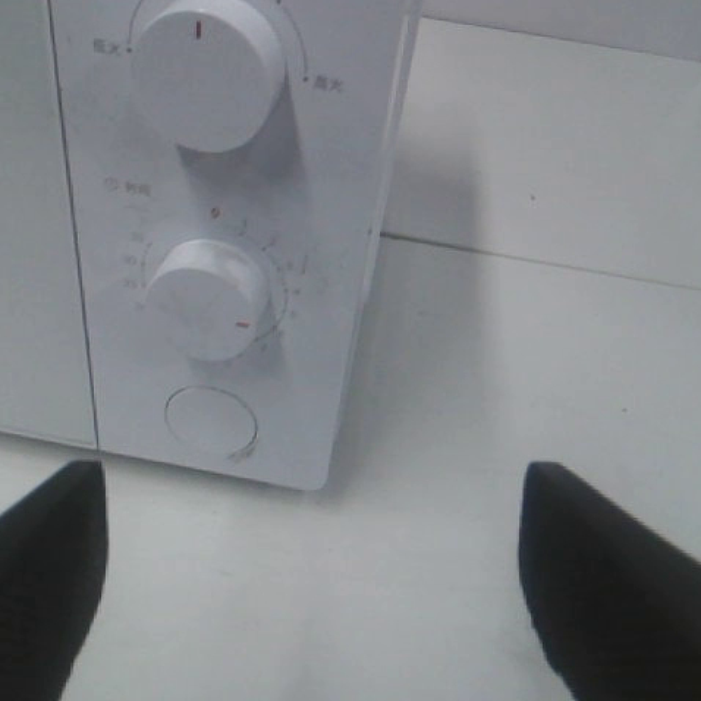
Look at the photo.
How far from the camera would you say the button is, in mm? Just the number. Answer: 275
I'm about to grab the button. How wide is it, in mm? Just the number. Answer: 34
